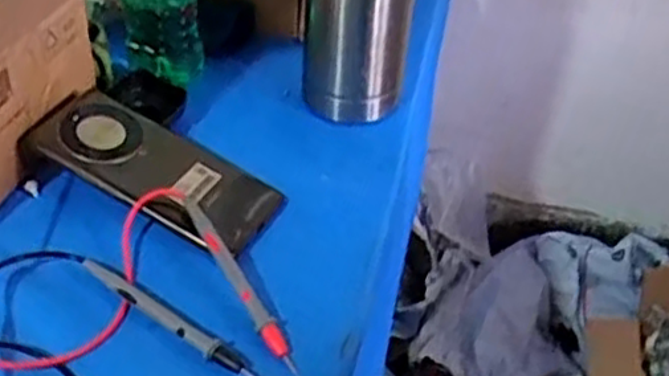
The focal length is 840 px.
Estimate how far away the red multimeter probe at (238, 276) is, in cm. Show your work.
Edges: (183, 201), (295, 370)
Real size: about 12.4 cm
Apparent size = sqrt((295 - 183)^2 + (370 - 201)^2) = 203 px
Distance from the camera = focal length * real size / apparent size = 840 * 12.4 / 203 = 51.3 cm
